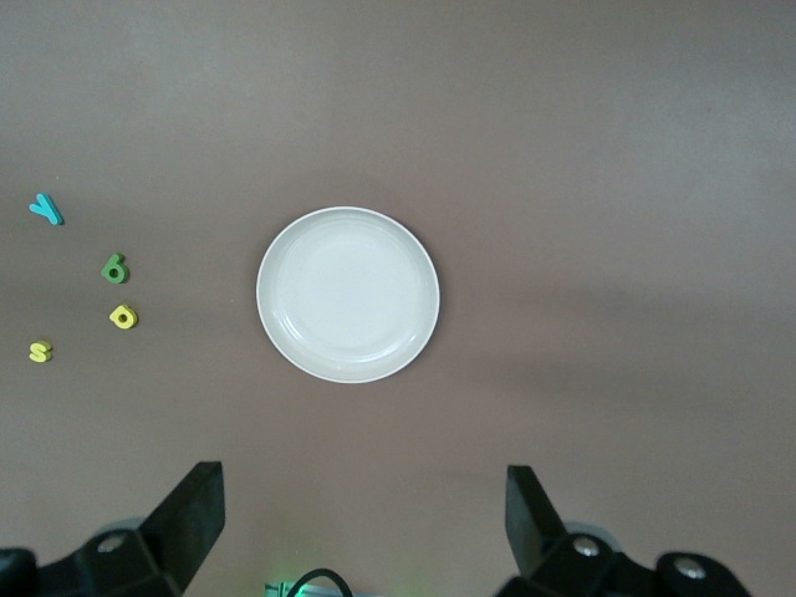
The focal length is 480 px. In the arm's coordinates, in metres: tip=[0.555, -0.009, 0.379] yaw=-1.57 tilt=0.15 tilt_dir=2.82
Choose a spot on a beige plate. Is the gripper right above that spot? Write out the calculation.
Beige plate: at (350, 294)
Spot straight below the gripper: (403, 268)
Error right in the image ≈ -0.061 m
Error up in the image ≈ -0.030 m
Image right, in the arm's axes = (cos(yaw), sin(yaw)) = (cos(-1.57), sin(-1.57)) = (0.001, -1.000)
Image up, in the arm's axes = (-sin(yaw), cos(yaw)) = (1.000, 0.001)
Move = error right × image right + error up × image up = -0.061 × (0.001, -1.000) + (-0.030) × (1.000, 0.001) = (-0.030, 0.061) m
Goal = tip + move = (0.555, -0.009) + (-0.030, 0.061) = (0.525, 0.052) m
Distance to move = √((-0.030)² + 0.061²) = 0.068 m
Lined up (within 0.02 m)? 0.068 ≥ 0.02, so no
